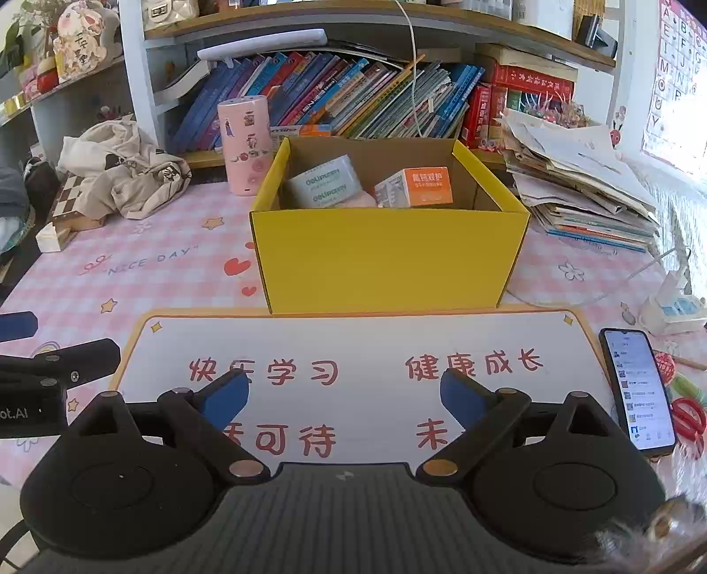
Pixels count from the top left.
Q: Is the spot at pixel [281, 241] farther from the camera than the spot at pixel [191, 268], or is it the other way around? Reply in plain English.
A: It would be the spot at pixel [191, 268].
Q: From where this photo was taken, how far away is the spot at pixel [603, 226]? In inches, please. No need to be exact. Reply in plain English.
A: Around 16 inches.
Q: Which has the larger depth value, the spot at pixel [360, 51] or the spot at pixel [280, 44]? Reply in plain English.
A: The spot at pixel [360, 51] is the more distant one.
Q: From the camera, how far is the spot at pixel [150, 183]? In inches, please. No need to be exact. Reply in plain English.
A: The camera is 20 inches from the spot at pixel [150, 183].
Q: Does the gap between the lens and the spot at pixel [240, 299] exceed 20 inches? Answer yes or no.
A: no
